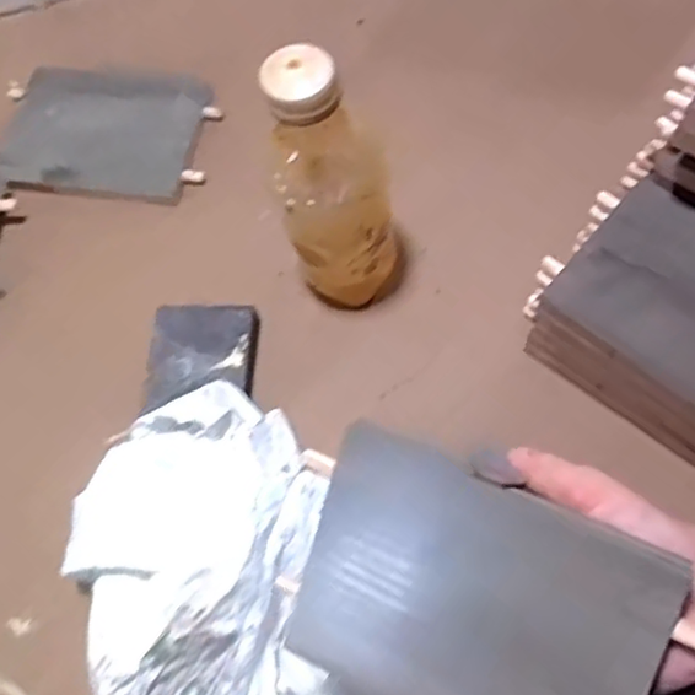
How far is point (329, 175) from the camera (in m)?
0.45
